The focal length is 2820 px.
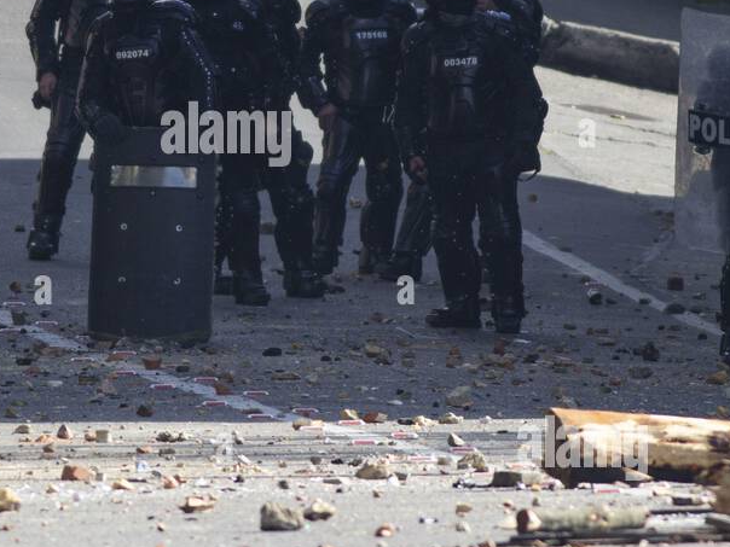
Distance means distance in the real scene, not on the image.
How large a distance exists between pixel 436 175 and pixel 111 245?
164cm

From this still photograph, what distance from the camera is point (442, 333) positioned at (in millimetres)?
12734

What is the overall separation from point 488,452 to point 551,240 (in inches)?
201

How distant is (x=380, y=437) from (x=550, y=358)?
206cm

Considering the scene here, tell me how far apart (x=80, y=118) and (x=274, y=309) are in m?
1.29

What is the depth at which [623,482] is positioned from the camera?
911cm

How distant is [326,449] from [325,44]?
13.1 ft

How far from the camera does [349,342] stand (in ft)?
40.6

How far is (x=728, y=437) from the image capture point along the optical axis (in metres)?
9.08

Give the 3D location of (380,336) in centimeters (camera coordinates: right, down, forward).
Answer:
(7, 28, 1259)

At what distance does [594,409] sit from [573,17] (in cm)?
981

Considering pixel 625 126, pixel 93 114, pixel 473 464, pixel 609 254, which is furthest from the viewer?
pixel 625 126

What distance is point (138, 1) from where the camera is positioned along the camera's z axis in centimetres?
1251

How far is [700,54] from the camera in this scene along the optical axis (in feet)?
39.4

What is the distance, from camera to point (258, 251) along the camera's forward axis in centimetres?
1337

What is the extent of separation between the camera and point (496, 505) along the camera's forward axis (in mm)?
8719

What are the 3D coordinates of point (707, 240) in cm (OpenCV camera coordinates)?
(147, -14, 1216)

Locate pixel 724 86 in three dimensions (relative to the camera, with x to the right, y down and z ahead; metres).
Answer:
(1.52, -0.80, 12.03)

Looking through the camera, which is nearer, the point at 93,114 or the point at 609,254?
the point at 93,114

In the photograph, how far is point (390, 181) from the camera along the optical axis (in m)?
13.9

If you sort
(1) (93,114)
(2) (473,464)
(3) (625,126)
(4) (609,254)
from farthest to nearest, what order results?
(3) (625,126) > (4) (609,254) > (1) (93,114) > (2) (473,464)

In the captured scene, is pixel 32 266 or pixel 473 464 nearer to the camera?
pixel 473 464

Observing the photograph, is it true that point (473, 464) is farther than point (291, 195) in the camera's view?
No
